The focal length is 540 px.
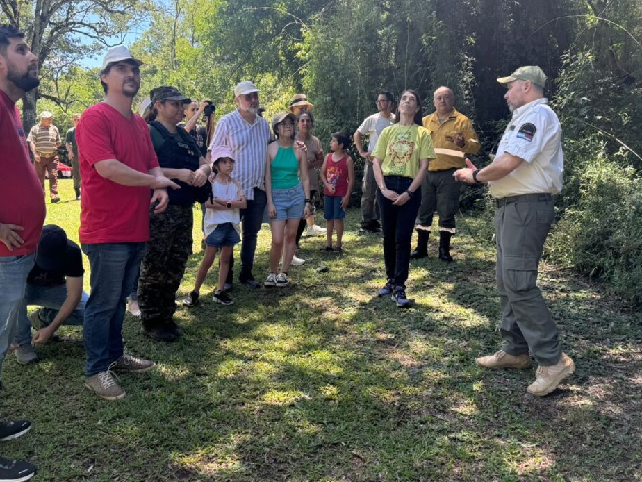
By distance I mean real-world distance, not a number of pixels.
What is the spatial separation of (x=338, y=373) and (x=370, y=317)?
1.17 metres

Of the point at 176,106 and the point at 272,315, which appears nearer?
the point at 176,106

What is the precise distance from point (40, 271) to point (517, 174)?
3.23 metres

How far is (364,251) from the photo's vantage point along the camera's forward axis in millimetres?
7306

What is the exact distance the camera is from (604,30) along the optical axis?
6724 mm

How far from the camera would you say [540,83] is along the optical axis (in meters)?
3.45

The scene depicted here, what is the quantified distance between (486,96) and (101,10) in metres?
22.2

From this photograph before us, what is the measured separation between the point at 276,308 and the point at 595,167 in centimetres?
394

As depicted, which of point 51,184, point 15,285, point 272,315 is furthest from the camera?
point 51,184

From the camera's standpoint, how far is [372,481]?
264 cm

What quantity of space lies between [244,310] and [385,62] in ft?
22.5

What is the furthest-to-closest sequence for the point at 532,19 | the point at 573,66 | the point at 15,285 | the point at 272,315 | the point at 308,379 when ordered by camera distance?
the point at 532,19, the point at 573,66, the point at 272,315, the point at 308,379, the point at 15,285

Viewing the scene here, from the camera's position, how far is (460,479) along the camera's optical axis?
105 inches

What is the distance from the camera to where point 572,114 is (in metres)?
6.90

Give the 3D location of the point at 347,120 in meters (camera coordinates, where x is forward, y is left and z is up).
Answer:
(10.78, -0.51, 2.39)

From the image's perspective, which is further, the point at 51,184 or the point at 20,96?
the point at 51,184

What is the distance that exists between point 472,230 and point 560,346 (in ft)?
16.3

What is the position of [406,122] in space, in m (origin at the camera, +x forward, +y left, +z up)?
(5.06, -0.79, 1.10)

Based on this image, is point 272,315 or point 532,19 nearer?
point 272,315

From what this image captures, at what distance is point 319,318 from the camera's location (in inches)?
192

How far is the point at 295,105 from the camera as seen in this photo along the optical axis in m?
6.72

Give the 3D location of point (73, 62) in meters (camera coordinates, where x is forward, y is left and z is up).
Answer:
(28.30, 13.09, 9.47)

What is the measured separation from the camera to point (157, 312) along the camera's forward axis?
13.8 feet
